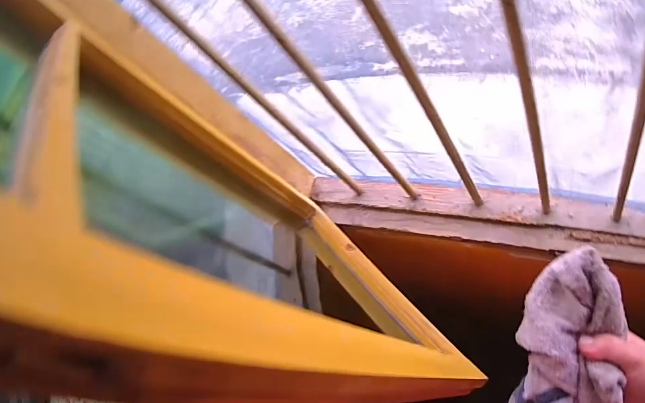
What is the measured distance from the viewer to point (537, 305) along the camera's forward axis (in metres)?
0.306

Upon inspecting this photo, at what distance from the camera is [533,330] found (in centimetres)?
30.2

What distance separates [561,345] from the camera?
0.279m

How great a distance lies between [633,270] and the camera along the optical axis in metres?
0.480

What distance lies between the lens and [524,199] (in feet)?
1.885
